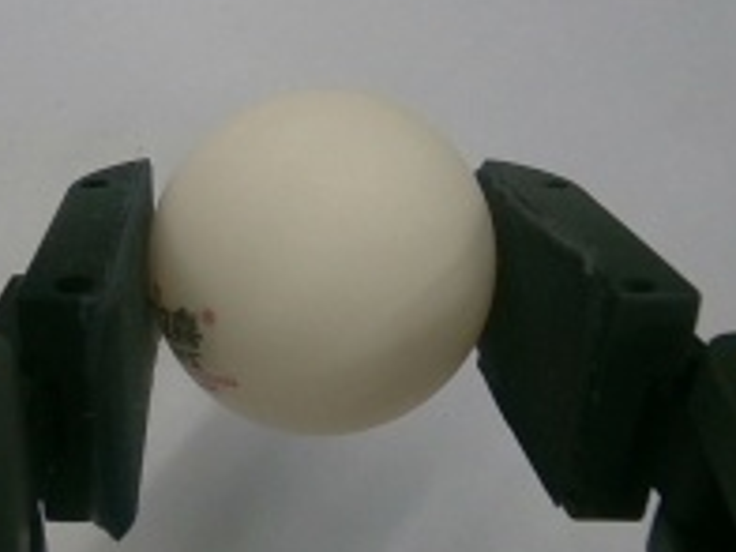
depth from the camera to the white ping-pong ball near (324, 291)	0.09m.
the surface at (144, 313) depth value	0.10m.
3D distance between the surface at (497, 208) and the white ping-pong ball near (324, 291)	0.03m.
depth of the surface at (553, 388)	0.09m.
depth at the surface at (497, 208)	0.11m.
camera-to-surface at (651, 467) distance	0.09m.
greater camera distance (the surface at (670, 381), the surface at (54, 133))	The surface at (54, 133).
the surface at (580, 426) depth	0.09m.
